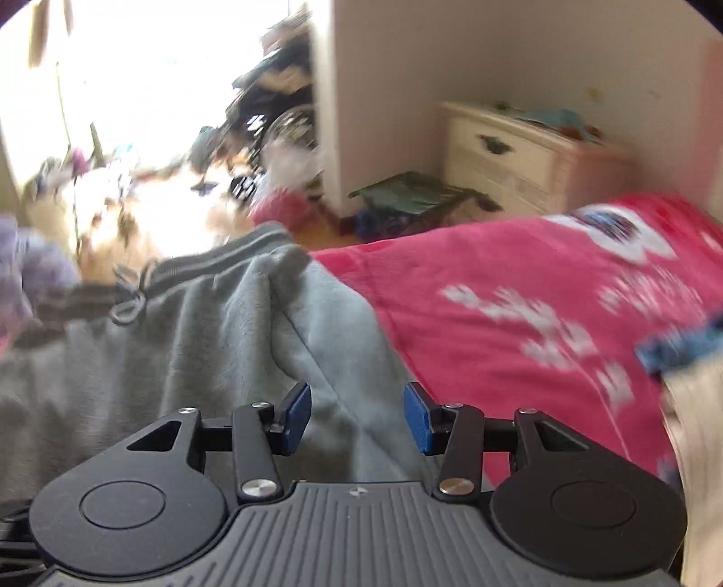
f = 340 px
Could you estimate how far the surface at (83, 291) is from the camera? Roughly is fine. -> 25 cm
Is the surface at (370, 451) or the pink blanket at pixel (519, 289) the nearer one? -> the surface at (370, 451)
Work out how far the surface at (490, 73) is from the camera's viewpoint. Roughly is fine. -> 99 cm
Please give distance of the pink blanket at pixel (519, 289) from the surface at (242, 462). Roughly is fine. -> 28 cm
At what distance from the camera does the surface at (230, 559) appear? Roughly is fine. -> 4 cm
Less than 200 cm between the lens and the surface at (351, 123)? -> yes
